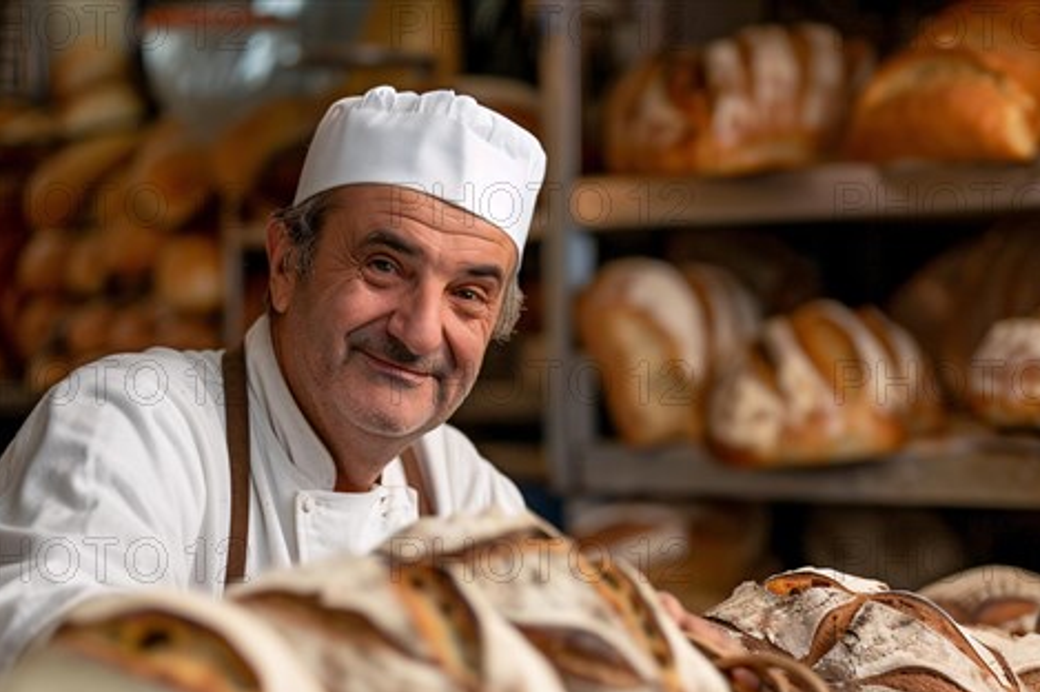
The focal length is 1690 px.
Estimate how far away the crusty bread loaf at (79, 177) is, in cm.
456.6
